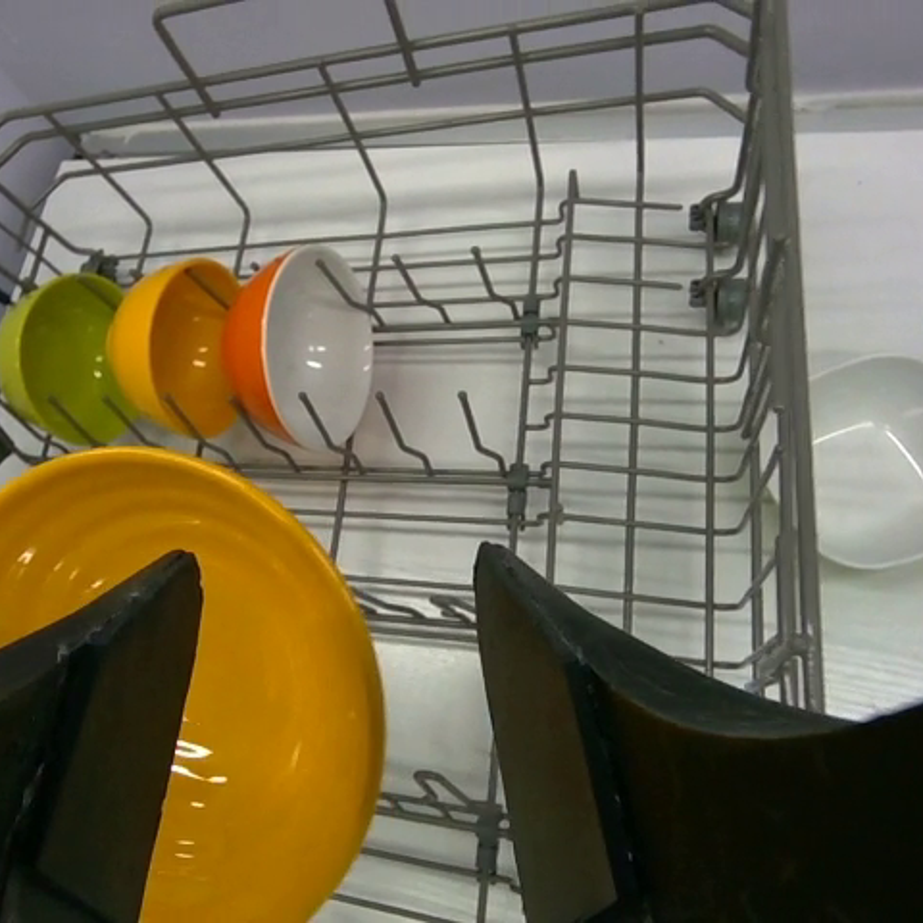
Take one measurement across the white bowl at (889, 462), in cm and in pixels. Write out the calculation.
True size ≈ 10.7 cm
Edges: (894, 356), (894, 566)
Size in pixels = 566 − 356 = 210 px
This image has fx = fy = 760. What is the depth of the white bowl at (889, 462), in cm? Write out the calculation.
Depth = focal length × true size ÷ size in pixels = 760 × 10.7 ÷ 210 = 38.7 cm
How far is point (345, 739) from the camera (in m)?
0.174
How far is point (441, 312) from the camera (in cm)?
48.3
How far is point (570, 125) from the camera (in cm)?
51.7
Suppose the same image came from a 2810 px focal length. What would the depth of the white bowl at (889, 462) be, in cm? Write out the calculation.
Depth = focal length × true size ÷ size in pixels = 2810 × 10.7 ÷ 210 = 143.2 cm
